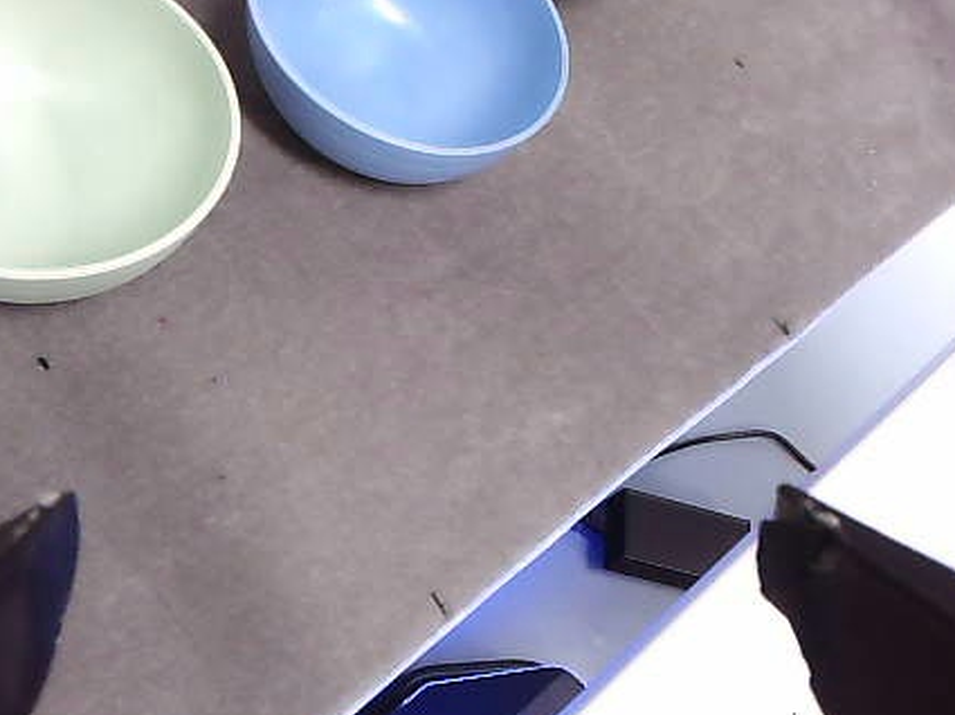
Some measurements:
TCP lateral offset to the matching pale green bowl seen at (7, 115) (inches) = 6.1 left
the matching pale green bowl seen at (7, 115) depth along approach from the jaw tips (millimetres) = 278
